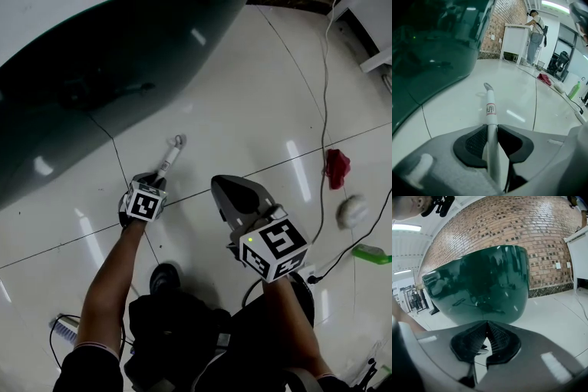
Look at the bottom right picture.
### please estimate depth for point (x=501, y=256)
roughly 9.1 inches

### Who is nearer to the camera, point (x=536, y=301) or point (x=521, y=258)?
point (x=521, y=258)

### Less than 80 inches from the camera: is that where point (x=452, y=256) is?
yes

